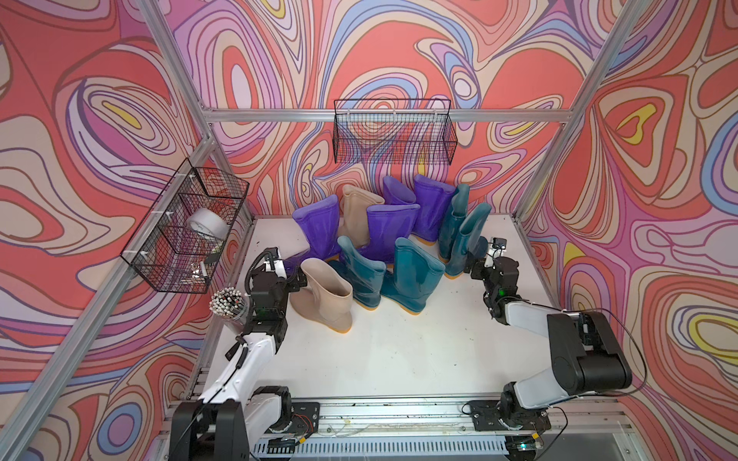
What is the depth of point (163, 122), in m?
0.758
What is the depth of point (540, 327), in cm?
56.4
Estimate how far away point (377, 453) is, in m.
0.706
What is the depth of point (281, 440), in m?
0.716
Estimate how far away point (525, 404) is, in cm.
62.4
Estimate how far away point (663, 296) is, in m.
0.643
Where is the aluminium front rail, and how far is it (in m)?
(414, 419), 0.764 m
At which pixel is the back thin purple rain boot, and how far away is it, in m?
(395, 191), 0.982 m
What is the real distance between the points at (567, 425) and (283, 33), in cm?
123.5
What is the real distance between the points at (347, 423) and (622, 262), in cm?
84.3
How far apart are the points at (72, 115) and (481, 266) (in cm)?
99.3
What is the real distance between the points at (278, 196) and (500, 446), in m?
1.118
